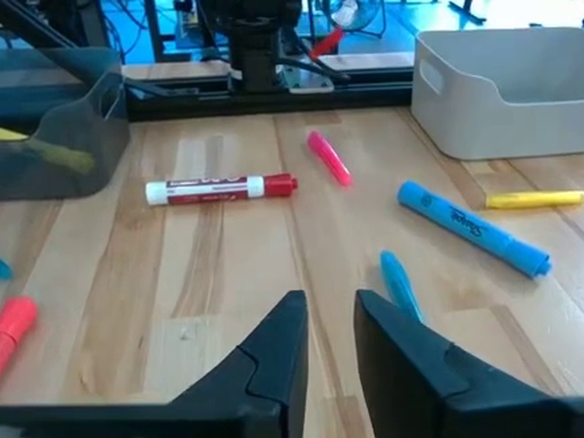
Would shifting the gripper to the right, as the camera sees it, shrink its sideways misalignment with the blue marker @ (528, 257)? Yes.
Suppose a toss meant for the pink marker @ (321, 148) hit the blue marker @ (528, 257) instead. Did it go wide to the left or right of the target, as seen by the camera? Right.
